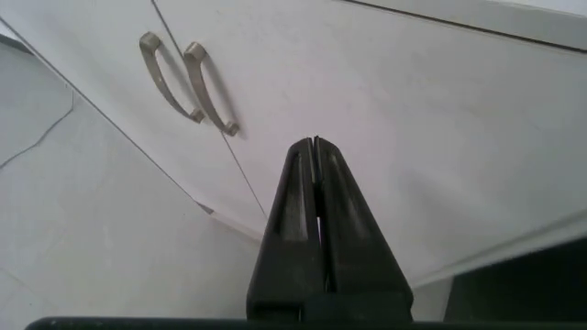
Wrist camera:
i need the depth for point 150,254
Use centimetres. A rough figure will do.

90 cm.

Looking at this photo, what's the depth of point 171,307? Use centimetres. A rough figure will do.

I'd estimate 82 cm.

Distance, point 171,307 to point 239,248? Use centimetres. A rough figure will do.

That's roughly 24 cm.

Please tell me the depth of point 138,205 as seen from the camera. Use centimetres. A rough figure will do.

Roughly 98 cm.

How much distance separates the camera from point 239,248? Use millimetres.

About 873 mm.

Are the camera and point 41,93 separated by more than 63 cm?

Yes.

